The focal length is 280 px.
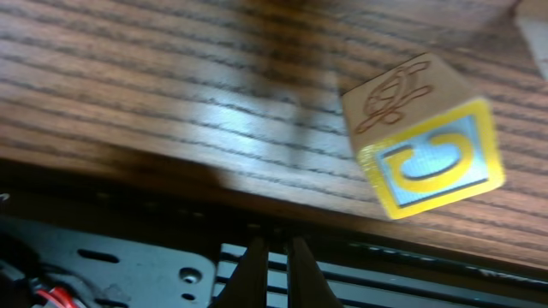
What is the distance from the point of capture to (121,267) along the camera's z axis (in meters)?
0.115

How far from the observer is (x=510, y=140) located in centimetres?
9.5

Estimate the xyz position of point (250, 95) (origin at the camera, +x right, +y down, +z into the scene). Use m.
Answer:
(-0.008, -0.020, 0.092)

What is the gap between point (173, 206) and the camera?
12.4 cm

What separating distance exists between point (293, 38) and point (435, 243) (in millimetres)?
115

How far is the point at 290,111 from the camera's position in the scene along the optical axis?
94 millimetres

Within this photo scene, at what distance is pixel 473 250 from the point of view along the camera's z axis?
0.132 metres

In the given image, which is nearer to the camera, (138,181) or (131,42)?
(131,42)

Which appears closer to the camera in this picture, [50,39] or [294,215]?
[50,39]

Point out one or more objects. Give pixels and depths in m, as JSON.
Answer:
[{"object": "yellow-framed block", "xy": [425, 136], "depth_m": 0.062}]

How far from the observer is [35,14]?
0.081 metres

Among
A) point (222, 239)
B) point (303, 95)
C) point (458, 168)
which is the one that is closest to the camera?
point (458, 168)

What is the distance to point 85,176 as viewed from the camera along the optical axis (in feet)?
0.395

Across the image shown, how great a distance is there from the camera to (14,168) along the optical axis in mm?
121

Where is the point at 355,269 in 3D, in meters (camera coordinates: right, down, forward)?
(0.033, 0.047, 0.115)

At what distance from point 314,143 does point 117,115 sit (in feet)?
0.237

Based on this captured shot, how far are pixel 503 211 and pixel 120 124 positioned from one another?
0.517ft

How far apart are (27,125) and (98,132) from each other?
0.092ft
